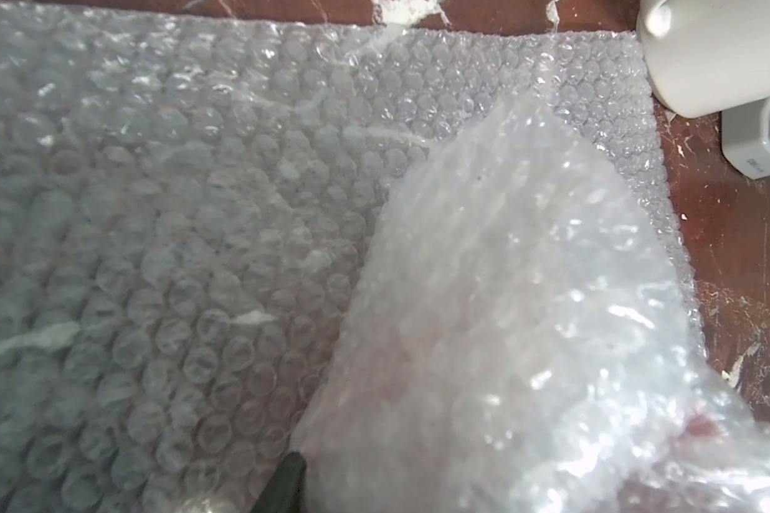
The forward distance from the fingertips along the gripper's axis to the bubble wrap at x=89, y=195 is 0.04 m.
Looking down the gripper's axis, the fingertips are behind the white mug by 0.16 m.
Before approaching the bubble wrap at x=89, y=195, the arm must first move 0.08 m left and 0.04 m up.
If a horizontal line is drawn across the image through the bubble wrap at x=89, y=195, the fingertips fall below it.
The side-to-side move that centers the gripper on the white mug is 0.18 m right.
